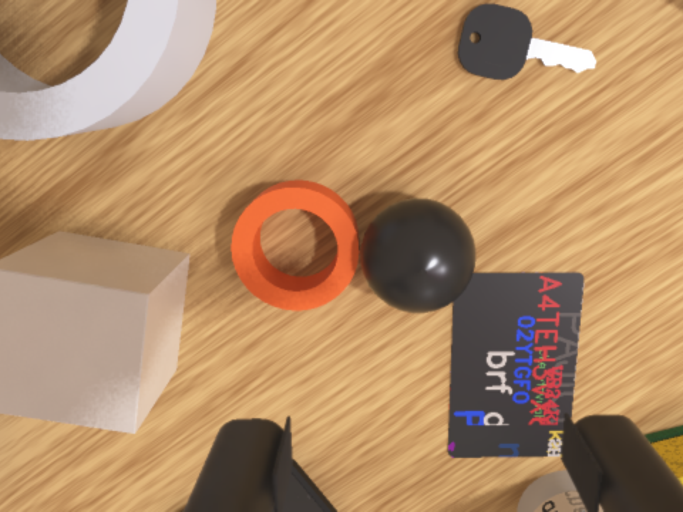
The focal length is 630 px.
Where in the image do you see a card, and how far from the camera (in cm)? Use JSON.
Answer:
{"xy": [514, 363], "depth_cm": 26.5}

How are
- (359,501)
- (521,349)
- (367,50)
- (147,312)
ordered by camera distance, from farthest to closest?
(359,501) > (521,349) > (367,50) > (147,312)

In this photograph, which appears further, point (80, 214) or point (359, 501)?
point (359, 501)

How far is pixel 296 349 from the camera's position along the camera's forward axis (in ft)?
0.88

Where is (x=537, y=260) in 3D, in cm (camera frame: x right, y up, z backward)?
(8.0, -0.2, -25.4)

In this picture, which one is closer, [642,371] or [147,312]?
[147,312]

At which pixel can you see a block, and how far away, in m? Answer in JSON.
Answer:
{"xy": [81, 330], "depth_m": 0.211}

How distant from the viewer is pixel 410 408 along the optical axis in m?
0.27

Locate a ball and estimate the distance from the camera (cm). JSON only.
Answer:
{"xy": [417, 255], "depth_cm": 21.1}

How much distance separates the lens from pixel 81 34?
23.6cm

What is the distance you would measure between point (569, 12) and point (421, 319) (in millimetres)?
132

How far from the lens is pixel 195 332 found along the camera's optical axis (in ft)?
0.87

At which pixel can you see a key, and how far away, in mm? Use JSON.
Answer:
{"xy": [510, 44], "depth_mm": 229}

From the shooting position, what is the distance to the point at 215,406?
0.901 feet

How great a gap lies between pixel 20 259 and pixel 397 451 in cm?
17.0

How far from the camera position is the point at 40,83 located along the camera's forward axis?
23.9cm

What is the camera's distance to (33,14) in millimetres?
235

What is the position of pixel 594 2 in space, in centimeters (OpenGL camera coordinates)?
(9.3, 9.4, -22.7)

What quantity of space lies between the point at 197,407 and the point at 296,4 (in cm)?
17.0

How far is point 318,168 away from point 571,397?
0.482ft

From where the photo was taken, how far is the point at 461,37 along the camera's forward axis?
0.23 metres
